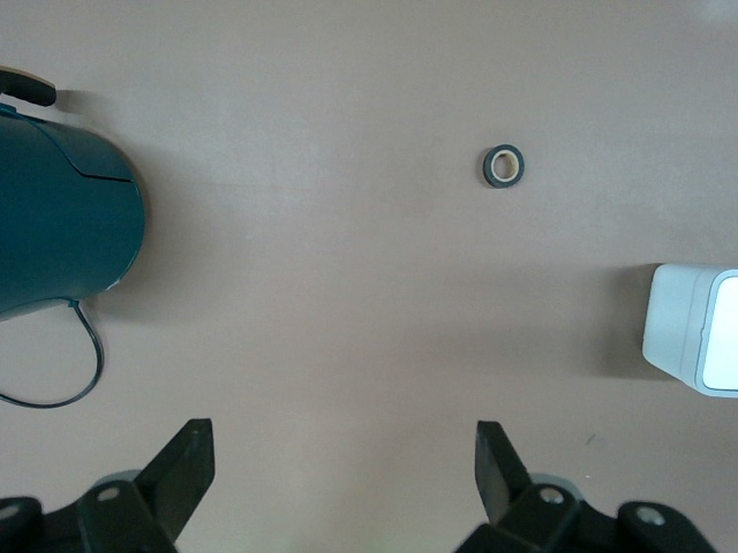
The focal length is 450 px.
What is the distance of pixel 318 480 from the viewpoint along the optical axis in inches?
26.12

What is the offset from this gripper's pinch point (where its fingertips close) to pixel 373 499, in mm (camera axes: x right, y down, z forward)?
(11, 265, 504)

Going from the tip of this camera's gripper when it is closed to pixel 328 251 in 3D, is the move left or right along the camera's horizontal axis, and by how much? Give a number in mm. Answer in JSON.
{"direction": "left", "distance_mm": 51}

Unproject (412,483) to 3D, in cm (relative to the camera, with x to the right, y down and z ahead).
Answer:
(5.9, 30.1, 66.4)

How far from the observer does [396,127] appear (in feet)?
1.927

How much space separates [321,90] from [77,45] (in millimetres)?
320

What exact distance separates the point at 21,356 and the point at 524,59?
31.85 inches

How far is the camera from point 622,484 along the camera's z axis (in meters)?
0.663

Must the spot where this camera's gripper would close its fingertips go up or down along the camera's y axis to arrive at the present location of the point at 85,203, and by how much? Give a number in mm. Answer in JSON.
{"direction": "up", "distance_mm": 150}

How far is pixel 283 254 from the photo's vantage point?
24.13 inches

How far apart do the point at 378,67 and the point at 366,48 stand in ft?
0.092

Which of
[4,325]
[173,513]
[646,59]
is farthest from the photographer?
[4,325]

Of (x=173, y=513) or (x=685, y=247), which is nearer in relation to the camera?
(x=173, y=513)

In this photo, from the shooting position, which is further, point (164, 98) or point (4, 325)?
point (4, 325)

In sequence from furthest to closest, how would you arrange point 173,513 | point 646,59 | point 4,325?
1. point 4,325
2. point 646,59
3. point 173,513

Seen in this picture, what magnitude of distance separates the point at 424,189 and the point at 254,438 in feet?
1.421

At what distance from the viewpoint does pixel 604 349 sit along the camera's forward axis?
2.072 feet

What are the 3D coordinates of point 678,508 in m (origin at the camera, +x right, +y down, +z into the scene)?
(0.462, 0.343, 0.669)

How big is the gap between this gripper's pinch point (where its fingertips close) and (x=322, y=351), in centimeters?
47.5

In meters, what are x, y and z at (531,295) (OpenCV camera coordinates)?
(0.220, 0.020, 0.621)

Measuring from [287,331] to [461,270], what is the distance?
25.7 centimetres

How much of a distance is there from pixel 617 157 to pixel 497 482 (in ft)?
1.947

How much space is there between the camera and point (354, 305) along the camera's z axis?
624mm

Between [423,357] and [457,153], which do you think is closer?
[457,153]

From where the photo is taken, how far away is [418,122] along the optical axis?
587mm

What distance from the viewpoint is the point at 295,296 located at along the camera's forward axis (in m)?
0.622

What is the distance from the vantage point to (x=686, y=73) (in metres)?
0.576
